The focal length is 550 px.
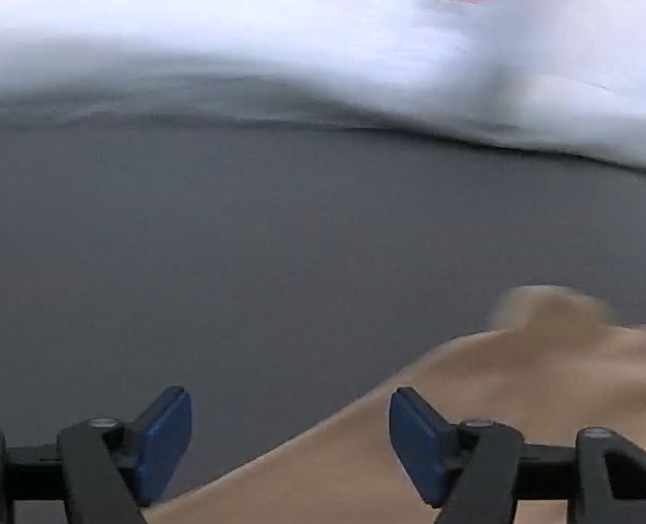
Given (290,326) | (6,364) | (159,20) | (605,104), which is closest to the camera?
(6,364)

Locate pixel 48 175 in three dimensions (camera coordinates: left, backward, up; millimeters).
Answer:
(203, -373, 66)

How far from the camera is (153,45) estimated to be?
410 mm

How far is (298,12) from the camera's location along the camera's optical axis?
395 millimetres

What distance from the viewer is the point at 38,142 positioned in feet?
1.306

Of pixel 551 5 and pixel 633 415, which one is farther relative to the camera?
pixel 551 5

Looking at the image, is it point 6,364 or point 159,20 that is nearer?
point 6,364

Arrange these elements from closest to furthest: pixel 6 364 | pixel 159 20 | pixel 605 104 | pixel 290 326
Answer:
pixel 6 364 → pixel 290 326 → pixel 159 20 → pixel 605 104

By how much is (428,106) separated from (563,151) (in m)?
0.156

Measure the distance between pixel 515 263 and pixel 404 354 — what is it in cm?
13.2

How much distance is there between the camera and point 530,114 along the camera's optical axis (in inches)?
19.40

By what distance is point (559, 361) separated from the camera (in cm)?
32.3

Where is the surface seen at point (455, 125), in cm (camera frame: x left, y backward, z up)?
(-12.2, -48.8, 12.5)

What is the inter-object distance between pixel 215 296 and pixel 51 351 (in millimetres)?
102

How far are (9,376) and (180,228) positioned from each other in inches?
5.85

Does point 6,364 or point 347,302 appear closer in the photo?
point 6,364

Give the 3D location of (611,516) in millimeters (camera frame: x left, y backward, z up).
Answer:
(-42, -65, -36)

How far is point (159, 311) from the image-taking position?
0.309 metres

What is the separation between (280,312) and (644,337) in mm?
265

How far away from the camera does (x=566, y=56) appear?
438 mm

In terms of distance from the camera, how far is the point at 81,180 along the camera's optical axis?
37.5 cm

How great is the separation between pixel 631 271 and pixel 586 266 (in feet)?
0.163

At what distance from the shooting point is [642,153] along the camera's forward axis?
537 mm
